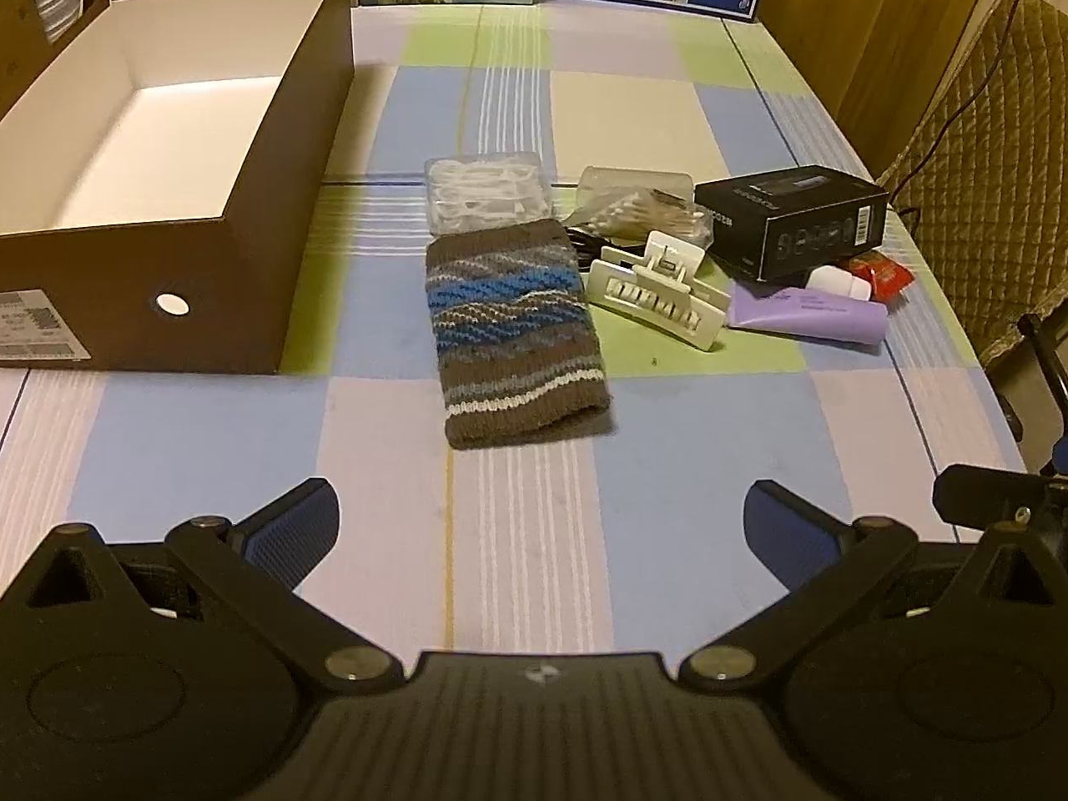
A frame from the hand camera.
### Could you check if the purple tube @ x=787, y=310 is to the left or right of the knitted pouch @ x=517, y=348 in this image?
Options: right | left
right

### Tell me the move, in the camera's own directions (left/right, up/down, forward/back), that brings the black carton @ x=782, y=224 to where the purple tube @ x=787, y=310 is.
Options: right by 1.1 cm, down by 5.2 cm, forward by 2.1 cm | right by 1.1 cm, up by 5.2 cm, forward by 2.1 cm
right by 1.1 cm, down by 5.2 cm, forward by 2.1 cm

### In the wrist camera image, does the black carton @ x=782, y=224 need to be moved right or left to be at the brown box @ x=151, y=182?
Options: right | left
left

